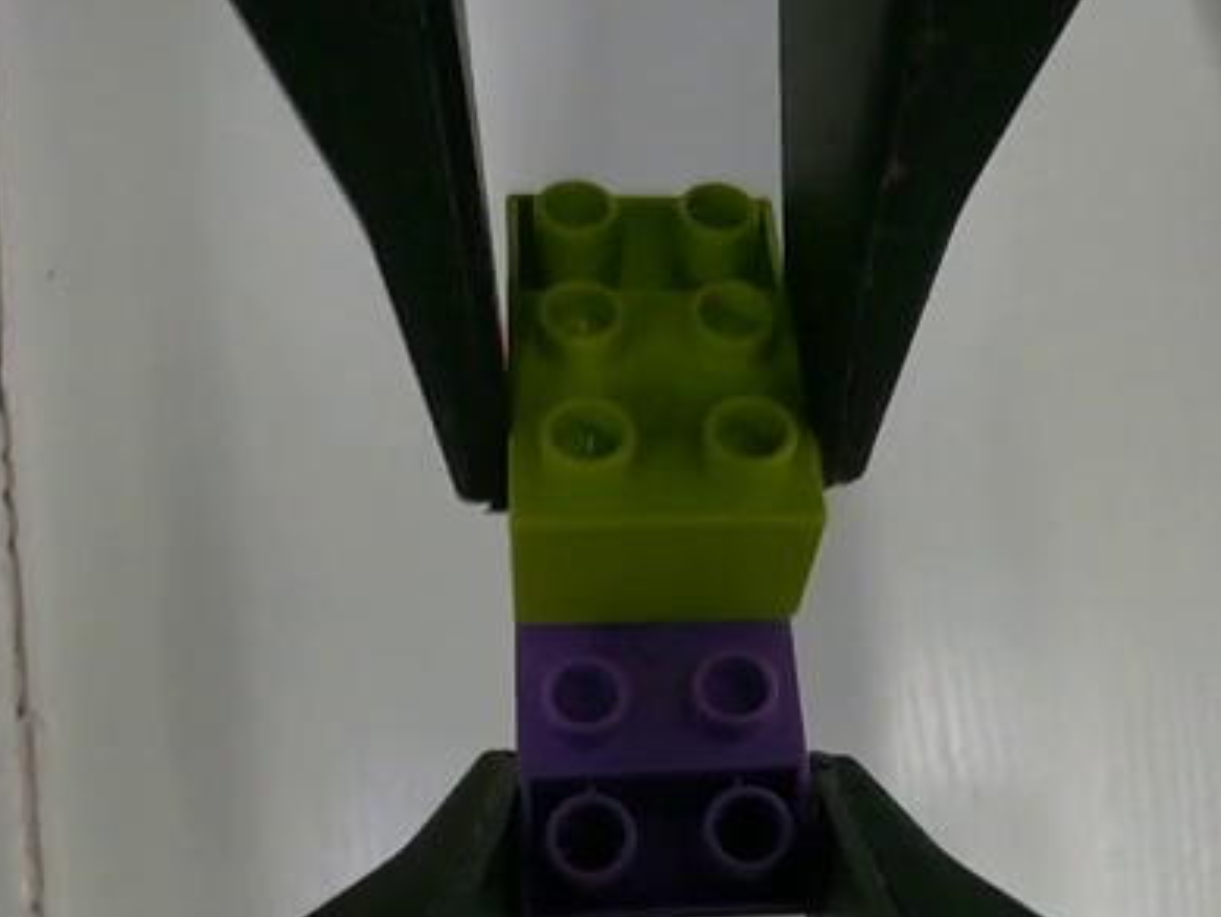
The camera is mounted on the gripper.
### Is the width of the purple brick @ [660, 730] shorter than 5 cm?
Yes

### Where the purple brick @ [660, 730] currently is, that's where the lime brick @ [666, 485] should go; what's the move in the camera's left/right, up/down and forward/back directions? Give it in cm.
0.1 left, 2.5 down, 1.4 forward

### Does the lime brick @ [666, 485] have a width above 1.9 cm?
Yes

